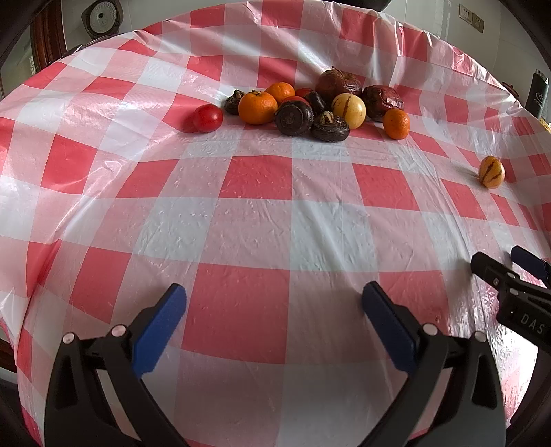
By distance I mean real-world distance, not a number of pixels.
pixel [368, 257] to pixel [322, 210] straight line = 4.8 centimeters
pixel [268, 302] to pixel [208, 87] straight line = 28.3 centimeters
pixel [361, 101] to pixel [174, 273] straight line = 25.6 centimeters
